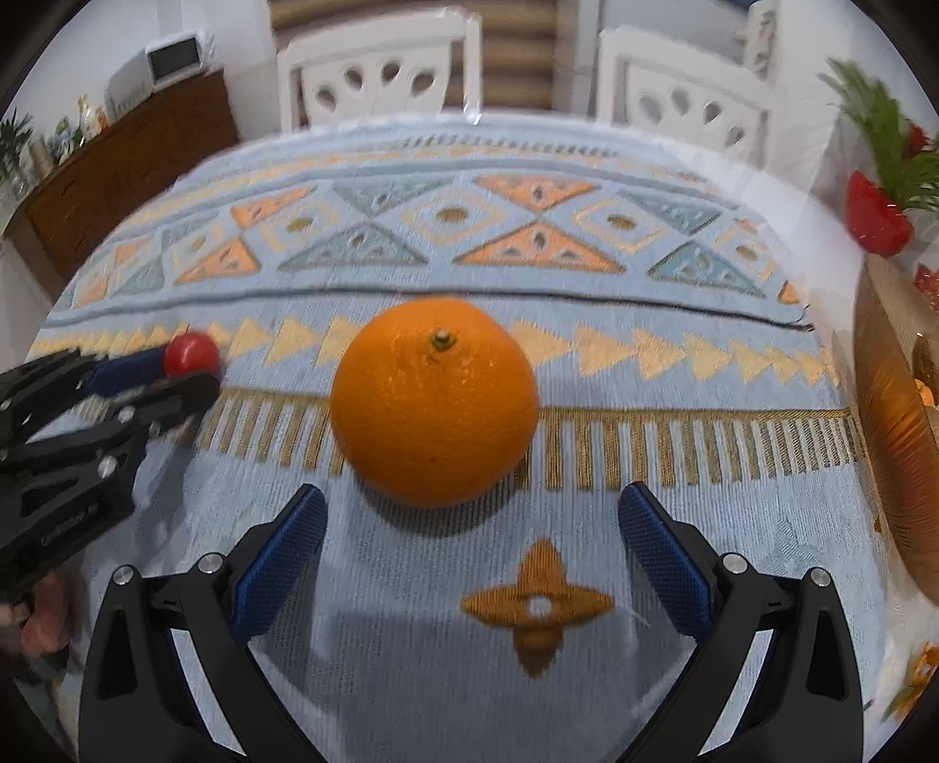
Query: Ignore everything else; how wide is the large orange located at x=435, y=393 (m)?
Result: 0.051 meters
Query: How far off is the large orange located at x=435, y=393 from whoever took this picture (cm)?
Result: 7.7 centimeters
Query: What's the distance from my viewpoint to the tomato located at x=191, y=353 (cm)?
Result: 12.1 centimeters
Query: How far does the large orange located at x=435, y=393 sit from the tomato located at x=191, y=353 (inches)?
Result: 4.8 inches
